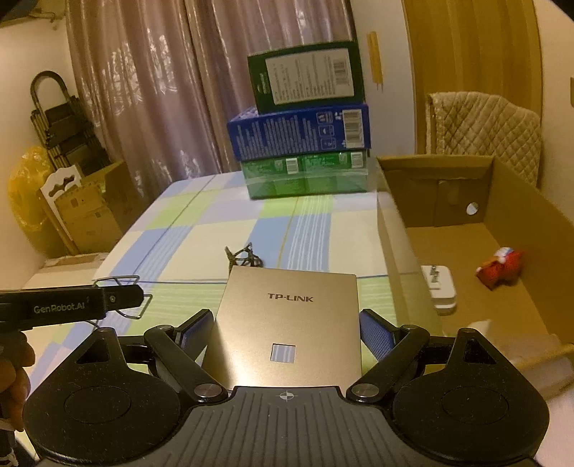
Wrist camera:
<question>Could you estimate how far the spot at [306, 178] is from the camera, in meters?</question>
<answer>0.546 meters</answer>
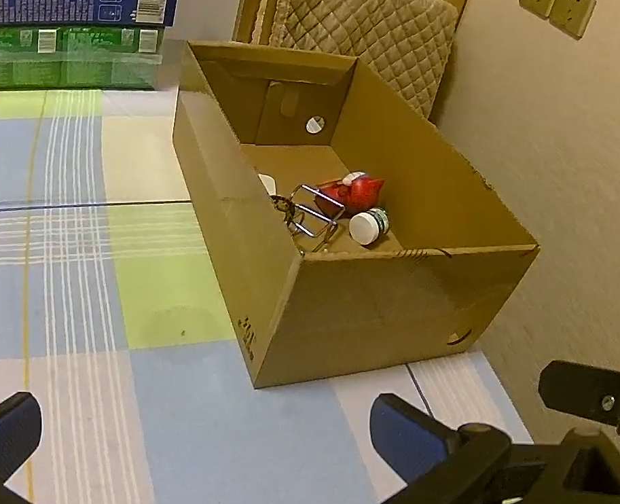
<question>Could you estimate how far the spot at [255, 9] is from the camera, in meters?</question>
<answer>0.832 meters</answer>
